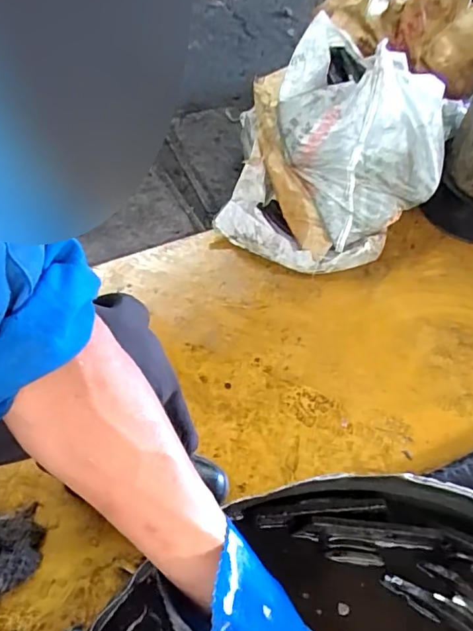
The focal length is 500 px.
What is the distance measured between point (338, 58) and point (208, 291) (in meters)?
0.563

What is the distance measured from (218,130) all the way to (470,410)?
3.034ft

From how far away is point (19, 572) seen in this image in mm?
718

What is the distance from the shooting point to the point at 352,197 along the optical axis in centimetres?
114.8

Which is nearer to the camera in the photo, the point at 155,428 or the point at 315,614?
the point at 155,428

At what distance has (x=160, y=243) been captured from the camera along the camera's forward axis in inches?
45.62

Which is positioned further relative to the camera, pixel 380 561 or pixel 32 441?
pixel 380 561

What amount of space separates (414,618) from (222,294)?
76.2cm

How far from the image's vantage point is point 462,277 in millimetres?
1202

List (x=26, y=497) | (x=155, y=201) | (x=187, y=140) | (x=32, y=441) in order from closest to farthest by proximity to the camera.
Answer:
1. (x=32, y=441)
2. (x=26, y=497)
3. (x=155, y=201)
4. (x=187, y=140)

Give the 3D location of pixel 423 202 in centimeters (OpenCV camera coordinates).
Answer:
(41.7, -24.3, 122.3)

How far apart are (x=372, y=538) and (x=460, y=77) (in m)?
1.155

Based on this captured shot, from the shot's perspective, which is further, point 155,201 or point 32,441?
point 155,201

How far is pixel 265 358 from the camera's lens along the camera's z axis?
3.396ft

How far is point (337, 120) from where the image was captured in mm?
1120

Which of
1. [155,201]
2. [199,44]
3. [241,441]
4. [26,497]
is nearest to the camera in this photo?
[26,497]

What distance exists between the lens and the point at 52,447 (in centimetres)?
31.4

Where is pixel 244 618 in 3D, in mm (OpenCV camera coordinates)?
(5, 204, 315)

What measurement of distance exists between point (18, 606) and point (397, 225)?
1.104m

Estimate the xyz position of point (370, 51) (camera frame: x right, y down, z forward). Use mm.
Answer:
(275, -542, 1177)

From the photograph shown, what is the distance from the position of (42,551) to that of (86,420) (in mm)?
595

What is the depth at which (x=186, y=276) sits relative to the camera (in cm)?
113.6

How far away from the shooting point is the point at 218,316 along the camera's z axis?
1084mm
